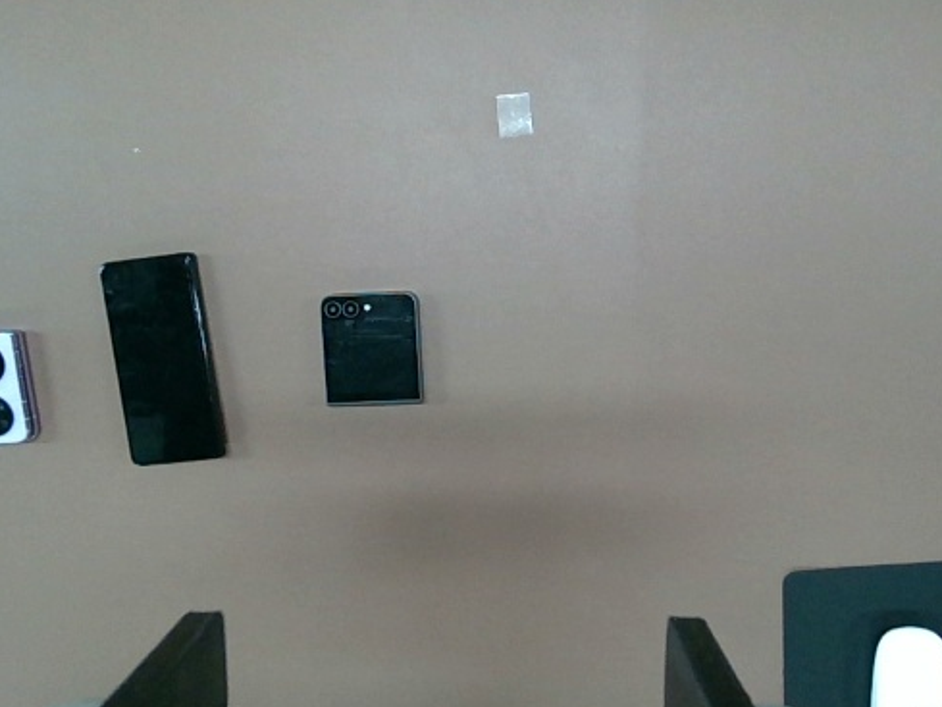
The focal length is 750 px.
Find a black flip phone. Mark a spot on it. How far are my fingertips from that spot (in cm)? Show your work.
Where the fingertips would meet: at (448, 633), depth: about 16.4 cm
Black flip phone: at (153, 295), depth: about 55.6 cm
Ahead = object depth - fingertip depth = 55.6 - 16.4 = 39.2 cm
Right of the fingertips: about -24.5 cm
Down from the fingertips: about -10.4 cm
Total distance = sqrt(ahead^2 + right^2 + down^2) = sqrt(39.2^2 + (-24.5)^2 + (-10.4)^2) = 47.4 cm
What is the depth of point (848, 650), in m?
0.585
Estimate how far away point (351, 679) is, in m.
0.599
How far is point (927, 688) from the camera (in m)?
0.576
